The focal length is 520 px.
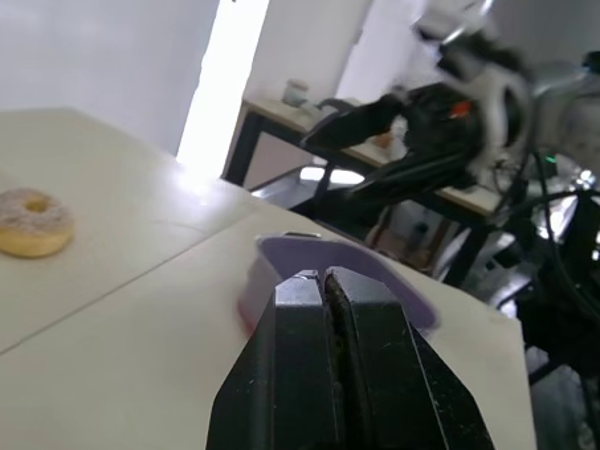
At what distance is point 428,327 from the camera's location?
0.405m

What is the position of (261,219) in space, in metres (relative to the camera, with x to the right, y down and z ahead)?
(-0.054, -0.008, 0.713)

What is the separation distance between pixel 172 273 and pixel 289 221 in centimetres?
27.2

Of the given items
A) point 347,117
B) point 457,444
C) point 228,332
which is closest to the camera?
point 457,444

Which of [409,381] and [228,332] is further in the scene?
[228,332]

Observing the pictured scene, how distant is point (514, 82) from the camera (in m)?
0.366

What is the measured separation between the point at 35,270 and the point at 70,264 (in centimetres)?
3.3

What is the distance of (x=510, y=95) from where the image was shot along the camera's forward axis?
1.196ft

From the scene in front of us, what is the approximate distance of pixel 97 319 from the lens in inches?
15.84

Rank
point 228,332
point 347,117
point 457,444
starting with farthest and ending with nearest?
1. point 228,332
2. point 347,117
3. point 457,444

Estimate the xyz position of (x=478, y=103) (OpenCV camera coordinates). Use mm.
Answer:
(119, -81, 356)

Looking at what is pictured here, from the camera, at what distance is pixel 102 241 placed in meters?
0.509

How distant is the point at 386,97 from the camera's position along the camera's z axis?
37.8 centimetres

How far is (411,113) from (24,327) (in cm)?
31.6

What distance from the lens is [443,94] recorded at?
0.363 metres

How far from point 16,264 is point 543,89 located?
433mm

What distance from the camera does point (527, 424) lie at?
48.1 cm

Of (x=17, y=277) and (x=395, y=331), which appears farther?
(x=17, y=277)

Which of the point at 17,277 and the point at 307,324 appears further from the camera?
the point at 17,277

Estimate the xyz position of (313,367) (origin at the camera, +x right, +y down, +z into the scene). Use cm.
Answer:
(0.2, 1.8, 6.5)

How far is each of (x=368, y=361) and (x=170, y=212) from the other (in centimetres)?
58.5

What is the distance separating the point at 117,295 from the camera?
1.443 feet
